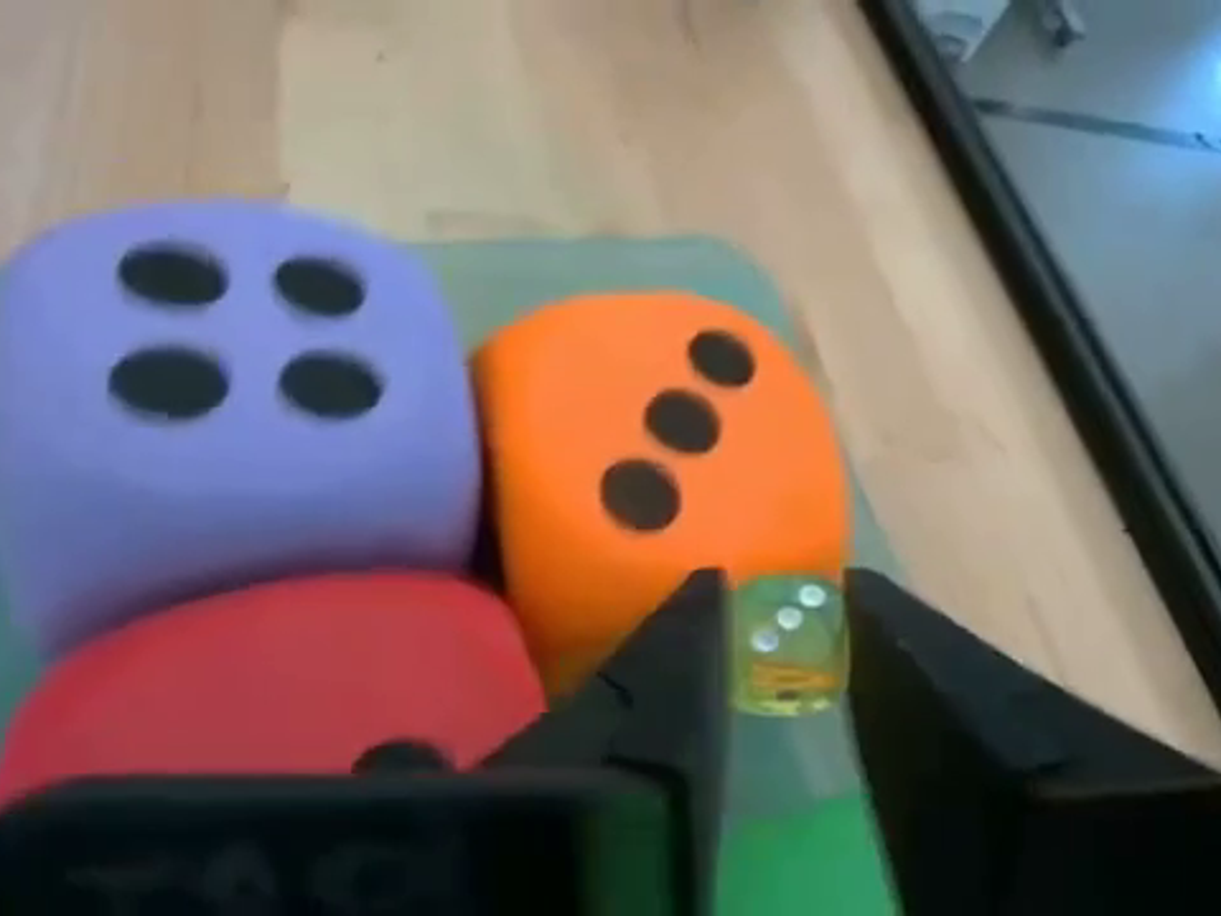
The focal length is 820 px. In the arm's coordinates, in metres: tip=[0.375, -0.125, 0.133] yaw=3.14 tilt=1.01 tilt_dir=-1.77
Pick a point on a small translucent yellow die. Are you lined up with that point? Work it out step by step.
Small translucent yellow die: at (789, 647)
Where the gripper would land if lowered vertically: (781, 604)
Offset right in the image ≈ -0.004 m
Offset up in the image ≈ -0.011 m
Image right, in the arm's axes = (cos(yaw), sin(yaw)) = (cos(3.14), sin(3.14)) = (-1.000, 0.002)
Image up, in the arm's axes = (-sin(yaw), cos(yaw)) = (-0.002, -1.000)
Move = offset right × image right + offset up × image up = -0.004 × (-1.000, 0.002) + (-0.011) × (-0.002, -1.000) = (0.004, 0.011) m
Target = tip + move = (0.375, -0.125) + (0.004, 0.011) = (0.379, -0.114) m
Length of the move = √(0.004² + 0.011²) = 0.012 m
Lined up (within 0.02 m)? 0.012 < 0.02, so yes
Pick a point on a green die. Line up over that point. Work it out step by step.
Green die: at (812, 853)
Where the gripper would land if lowered vertically: (781, 604)
Offset right in the image ≈ 0.051 m
Offset up in the image ≈ -0.009 m
Image right, in the arm's axes = (cos(yaw), sin(yaw)) = (cos(3.14), sin(3.14)) = (-1.000, 0.002)
Image up, in the arm's axes = (-sin(yaw), cos(yaw)) = (-0.002, -1.000)
Move = offset right × image right + offset up × image up = 0.051 × (-1.000, 0.002) + (-0.009) × (-0.002, -1.000) = (-0.051, 0.009) m
Target = tip + move = (0.375, -0.125) + (-0.051, 0.009) = (0.324, -0.116) m
Length of the move = √((-0.051)² + 0.009²) = 0.052 m
Already lined up (within 0.02 m)? 0.052 ≥ 0.02, so no
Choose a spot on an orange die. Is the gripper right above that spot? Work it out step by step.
Orange die: at (657, 459)
Where the gripper would land if lowered vertically: (781, 604)
Offset right in the image ≈ -0.007 m
Offset up in the image ≈ 0.052 m
Image right, in the arm's axes = (cos(yaw), sin(yaw)) = (cos(3.14), sin(3.14)) = (-1.000, 0.002)
Image up, in the arm's axes = (-sin(yaw), cos(yaw)) = (-0.002, -1.000)
Move = offset right × image right + offset up × image up = -0.007 × (-1.000, 0.002) + 0.052 × (-0.002, -1.000) = (0.007, -0.052) m
Target = tip + move = (0.375, -0.125) + (0.007, -0.052) = (0.382, -0.177) m
Length of the move = √(0.007² + (-0.052)²) = 0.052 m
Lined up (within 0.02 m)? 0.052 ≥ 0.02, so no
